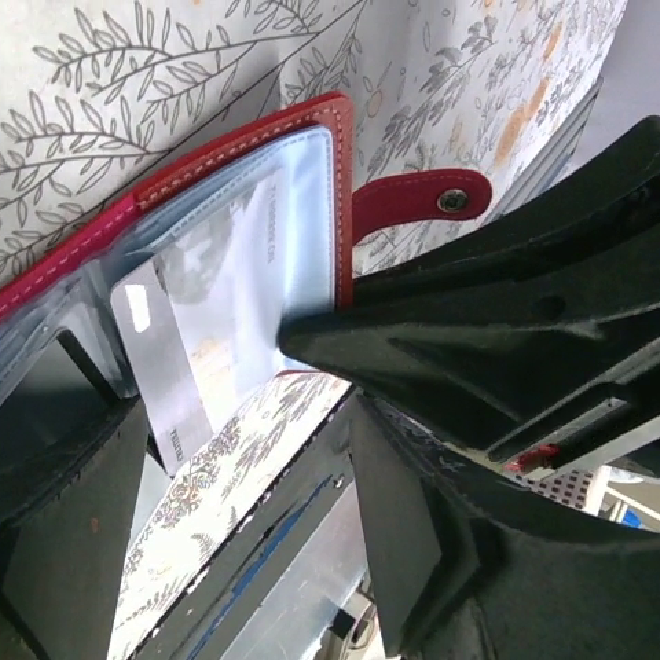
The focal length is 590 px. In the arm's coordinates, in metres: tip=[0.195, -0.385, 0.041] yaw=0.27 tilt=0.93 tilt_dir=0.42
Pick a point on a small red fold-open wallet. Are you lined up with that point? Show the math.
Small red fold-open wallet: at (167, 292)
Spot straight below the gripper: (188, 375)
Gap right in the image ≈ -0.005 m
Gap up in the image ≈ 0.031 m
Image right, in the arm's axes = (cos(yaw), sin(yaw)) = (cos(0.27), sin(0.27)) = (0.964, 0.267)
Image up, in the arm's axes = (-sin(yaw), cos(yaw)) = (-0.267, 0.964)
Move = gap right × image right + gap up × image up = -0.005 × (0.964, 0.267) + 0.031 × (-0.267, 0.964) = (-0.013, 0.029) m
Target = tip + move = (0.195, -0.385) + (-0.013, 0.029) = (0.182, -0.356) m
Length of the move = √((-0.013)² + 0.029²) = 0.032 m
Lined up (within 0.02 m)? 0.032 ≥ 0.02, so no
